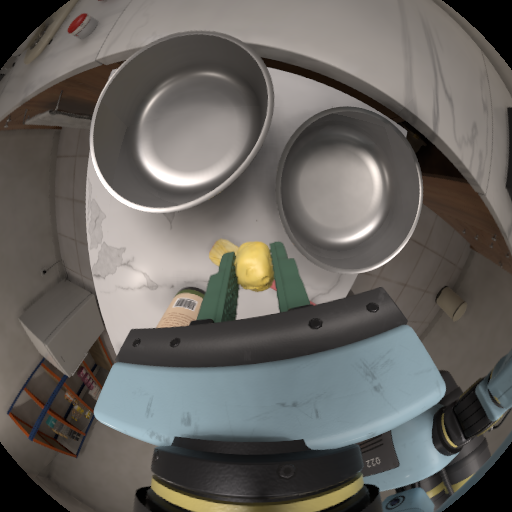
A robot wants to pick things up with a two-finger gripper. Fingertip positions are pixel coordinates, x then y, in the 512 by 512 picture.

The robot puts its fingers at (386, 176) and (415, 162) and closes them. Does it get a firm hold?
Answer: Yes

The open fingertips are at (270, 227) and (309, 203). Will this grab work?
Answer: Yes

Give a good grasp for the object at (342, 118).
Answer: [[261, 197], [310, 195]]

